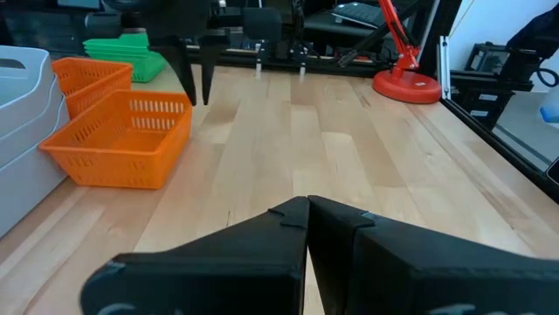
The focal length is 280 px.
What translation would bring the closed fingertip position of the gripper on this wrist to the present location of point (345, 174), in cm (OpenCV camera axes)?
(7.8, 0.0, 28.5)

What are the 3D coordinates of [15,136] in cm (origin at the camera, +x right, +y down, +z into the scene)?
(-24.5, -2.2, 25.7)

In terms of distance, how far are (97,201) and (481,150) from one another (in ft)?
1.877

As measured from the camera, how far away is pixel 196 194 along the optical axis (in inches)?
13.81

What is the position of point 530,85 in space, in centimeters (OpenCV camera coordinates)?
(62.3, -18.8, 70.0)

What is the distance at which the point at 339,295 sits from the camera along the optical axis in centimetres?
6.4

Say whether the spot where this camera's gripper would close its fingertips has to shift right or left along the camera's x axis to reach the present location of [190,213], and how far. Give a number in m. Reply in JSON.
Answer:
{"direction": "left", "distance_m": 0.115}

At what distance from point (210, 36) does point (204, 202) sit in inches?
7.32

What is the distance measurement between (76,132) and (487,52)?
3128mm

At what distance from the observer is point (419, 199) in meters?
0.363

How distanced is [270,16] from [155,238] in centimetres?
26.9

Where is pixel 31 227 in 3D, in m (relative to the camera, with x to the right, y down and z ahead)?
(-0.254, 0.068, 0.284)

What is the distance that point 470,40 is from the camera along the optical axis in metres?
2.588

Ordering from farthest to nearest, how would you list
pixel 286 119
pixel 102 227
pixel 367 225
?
pixel 286 119
pixel 102 227
pixel 367 225

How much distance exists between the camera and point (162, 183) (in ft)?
1.153

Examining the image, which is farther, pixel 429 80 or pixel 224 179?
pixel 429 80

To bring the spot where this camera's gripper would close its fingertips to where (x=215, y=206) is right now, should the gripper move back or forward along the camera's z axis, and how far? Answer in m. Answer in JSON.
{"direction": "forward", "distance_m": 0.225}

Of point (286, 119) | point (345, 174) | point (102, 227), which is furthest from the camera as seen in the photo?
point (286, 119)

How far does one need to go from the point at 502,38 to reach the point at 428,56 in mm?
2596

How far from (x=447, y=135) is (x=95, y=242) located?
0.555 metres

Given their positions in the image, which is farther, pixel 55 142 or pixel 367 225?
pixel 55 142

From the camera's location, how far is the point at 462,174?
411mm

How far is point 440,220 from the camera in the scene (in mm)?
334

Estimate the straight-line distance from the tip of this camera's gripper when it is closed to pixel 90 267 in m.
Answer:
0.246

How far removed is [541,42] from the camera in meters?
0.634

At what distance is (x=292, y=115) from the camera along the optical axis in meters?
0.537
